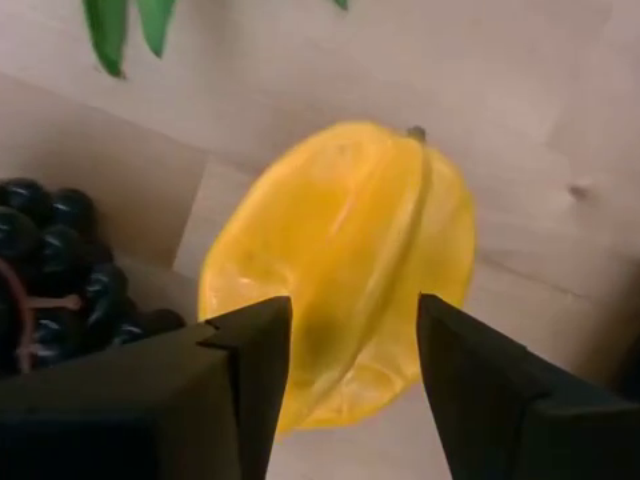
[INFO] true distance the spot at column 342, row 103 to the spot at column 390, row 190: 5.3 cm
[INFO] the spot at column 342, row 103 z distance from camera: 15.0 cm
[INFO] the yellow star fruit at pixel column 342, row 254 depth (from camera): 11.1 cm
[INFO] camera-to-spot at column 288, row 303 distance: 10.1 cm
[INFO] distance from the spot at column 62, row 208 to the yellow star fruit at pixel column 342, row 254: 9.1 cm
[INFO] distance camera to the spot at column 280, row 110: 15.0 cm
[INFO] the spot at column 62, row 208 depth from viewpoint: 13.4 cm
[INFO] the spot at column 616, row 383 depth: 17.0 cm
